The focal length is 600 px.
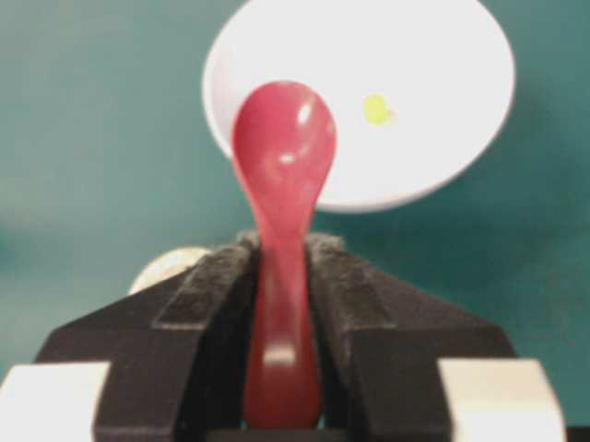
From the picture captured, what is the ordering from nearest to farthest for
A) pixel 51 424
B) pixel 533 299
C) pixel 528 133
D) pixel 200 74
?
1. pixel 51 424
2. pixel 533 299
3. pixel 528 133
4. pixel 200 74

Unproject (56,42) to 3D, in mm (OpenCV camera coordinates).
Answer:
(-172, -138, 440)

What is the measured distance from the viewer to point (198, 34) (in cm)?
42.7

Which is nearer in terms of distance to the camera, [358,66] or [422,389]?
[422,389]

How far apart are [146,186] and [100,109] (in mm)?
75

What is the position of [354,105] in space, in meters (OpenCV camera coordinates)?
(0.038, -0.076, 0.364)

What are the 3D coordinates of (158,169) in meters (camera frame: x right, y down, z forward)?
(-0.084, -0.038, 0.378)

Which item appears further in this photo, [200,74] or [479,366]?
[200,74]

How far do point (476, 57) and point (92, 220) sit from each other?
0.792 feet

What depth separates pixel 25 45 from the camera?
44.3 cm

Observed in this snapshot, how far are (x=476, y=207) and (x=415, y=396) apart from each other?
280mm

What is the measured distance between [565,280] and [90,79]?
0.331m

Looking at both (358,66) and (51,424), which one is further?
(358,66)

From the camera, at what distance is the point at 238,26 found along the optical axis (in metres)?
0.334

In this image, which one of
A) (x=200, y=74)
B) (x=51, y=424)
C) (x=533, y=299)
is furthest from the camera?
(x=200, y=74)

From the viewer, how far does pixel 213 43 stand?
0.421m

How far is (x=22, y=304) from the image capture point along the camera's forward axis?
1.138ft

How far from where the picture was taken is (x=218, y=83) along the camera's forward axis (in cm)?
32.1

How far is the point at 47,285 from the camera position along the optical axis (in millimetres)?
350

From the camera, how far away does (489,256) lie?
0.326m

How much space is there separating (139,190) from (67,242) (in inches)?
2.09

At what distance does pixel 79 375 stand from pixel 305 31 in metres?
0.314

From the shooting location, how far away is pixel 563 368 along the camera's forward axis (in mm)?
295
